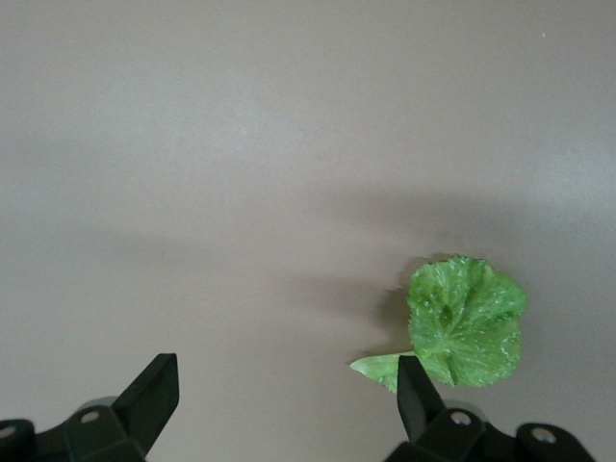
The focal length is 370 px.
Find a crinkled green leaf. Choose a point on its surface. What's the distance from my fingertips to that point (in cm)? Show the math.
Where the fingertips would meet: pixel (287, 376), depth ≈ 16.4 cm
Crinkled green leaf: pixel (467, 305), depth ≈ 33.8 cm
Forward = object depth - fingertip depth = 33.8 - 16.4 = 17.4 cm
Right of the fingertips ≈ 15.3 cm
Down from the fingertips ≈ 0.2 cm
Distance = √(forward² + right² + down²) = √(17.4² + 15.3² + 0.2²) = 23.2 cm
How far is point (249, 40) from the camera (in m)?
0.332
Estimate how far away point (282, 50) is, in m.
0.330
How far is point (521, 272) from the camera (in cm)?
34.3
